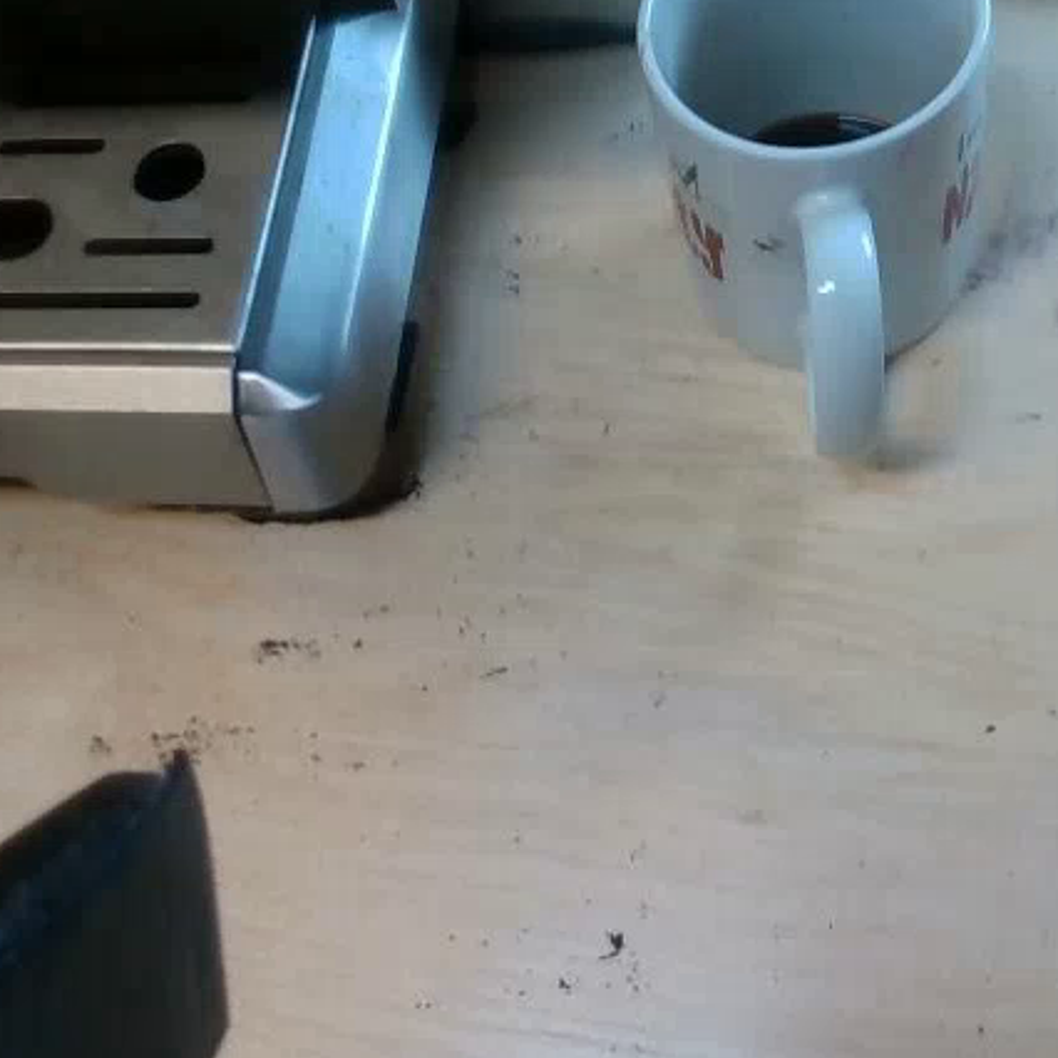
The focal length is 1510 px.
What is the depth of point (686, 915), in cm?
36.6
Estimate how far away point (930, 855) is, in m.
0.366
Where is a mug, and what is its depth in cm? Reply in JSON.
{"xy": [808, 21], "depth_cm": 40.9}
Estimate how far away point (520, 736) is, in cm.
39.0
